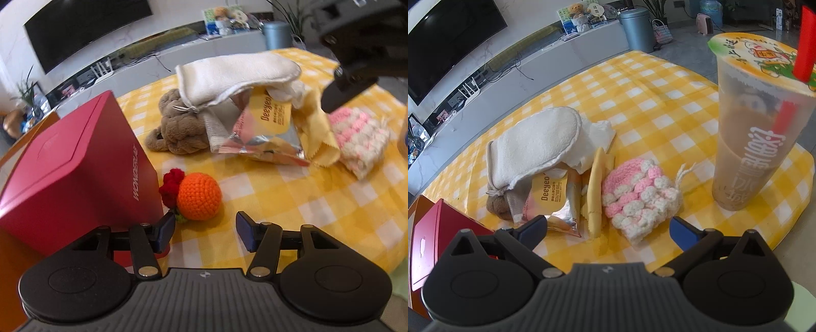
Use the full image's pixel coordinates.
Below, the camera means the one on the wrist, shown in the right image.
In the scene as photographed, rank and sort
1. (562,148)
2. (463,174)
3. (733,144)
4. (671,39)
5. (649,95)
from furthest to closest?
(671,39) > (463,174) > (649,95) > (562,148) > (733,144)

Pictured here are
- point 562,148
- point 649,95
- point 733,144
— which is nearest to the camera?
point 733,144

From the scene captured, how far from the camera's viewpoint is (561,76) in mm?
1458

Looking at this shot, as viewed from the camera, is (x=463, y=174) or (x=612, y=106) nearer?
(x=612, y=106)

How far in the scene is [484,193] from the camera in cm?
33.1

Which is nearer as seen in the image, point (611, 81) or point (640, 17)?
point (611, 81)

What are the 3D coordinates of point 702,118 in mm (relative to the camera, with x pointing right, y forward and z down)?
(152, 275, -85)

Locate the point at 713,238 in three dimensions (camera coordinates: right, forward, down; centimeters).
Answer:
(4.9, 7.7, 3.1)

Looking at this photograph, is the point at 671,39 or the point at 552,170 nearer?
the point at 552,170

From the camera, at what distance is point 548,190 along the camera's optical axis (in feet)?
0.745

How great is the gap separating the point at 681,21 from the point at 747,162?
241.0 centimetres

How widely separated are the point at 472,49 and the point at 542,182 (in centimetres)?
170.9

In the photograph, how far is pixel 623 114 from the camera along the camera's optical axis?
336mm

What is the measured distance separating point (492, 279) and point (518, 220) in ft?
0.672

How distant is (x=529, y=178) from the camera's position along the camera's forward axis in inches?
8.86

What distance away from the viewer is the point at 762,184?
13.1 cm

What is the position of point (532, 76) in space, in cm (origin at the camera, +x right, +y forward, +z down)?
(-63.1, 135.6, -78.6)

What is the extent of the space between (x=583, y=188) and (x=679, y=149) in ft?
0.472

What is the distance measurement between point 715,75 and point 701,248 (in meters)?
1.294

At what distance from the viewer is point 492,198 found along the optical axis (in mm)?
243

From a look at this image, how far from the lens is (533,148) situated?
224 millimetres

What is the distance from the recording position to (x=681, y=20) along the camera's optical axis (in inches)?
62.61

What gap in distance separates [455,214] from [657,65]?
0.508 m
